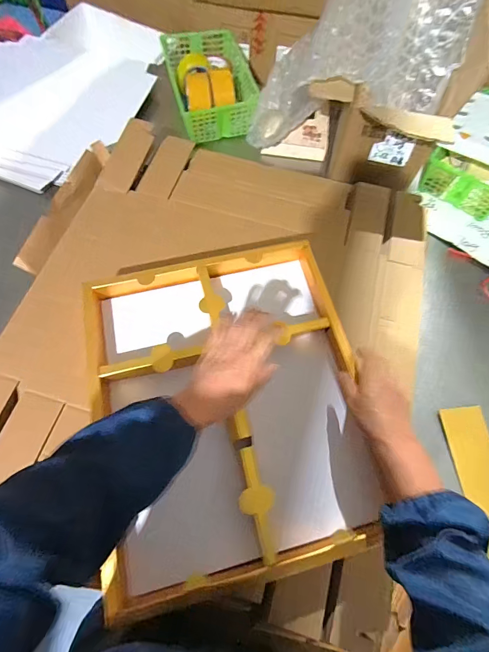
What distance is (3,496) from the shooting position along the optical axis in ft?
0.922

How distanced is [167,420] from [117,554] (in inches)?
7.58

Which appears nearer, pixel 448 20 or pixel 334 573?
pixel 334 573

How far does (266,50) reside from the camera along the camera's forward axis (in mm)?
937

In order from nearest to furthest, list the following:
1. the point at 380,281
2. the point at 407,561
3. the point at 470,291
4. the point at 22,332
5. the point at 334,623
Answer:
the point at 407,561 < the point at 334,623 < the point at 22,332 < the point at 380,281 < the point at 470,291

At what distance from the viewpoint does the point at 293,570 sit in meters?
0.393

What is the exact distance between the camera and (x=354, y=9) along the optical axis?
0.650 m

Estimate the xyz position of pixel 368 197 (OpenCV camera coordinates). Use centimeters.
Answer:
(26.7, -27.6, 70.8)

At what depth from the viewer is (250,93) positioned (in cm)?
90.8

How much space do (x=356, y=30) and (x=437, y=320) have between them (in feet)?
1.996

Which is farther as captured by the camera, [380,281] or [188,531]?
[380,281]

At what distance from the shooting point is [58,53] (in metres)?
1.069

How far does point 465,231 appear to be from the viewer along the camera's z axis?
0.793 m

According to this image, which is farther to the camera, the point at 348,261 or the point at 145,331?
the point at 348,261

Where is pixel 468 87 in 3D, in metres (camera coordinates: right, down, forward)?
(0.415, -0.441, 0.612)

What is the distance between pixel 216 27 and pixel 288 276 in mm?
843

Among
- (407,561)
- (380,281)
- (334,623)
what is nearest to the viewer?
(407,561)

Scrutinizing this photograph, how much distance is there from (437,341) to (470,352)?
0.250 feet

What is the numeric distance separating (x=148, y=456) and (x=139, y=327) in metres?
0.262

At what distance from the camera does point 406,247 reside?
0.664 metres

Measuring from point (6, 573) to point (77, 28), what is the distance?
62.46 inches

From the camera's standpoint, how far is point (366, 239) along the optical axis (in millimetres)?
678

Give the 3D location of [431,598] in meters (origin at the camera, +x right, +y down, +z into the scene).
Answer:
(0.168, 0.245, 0.297)
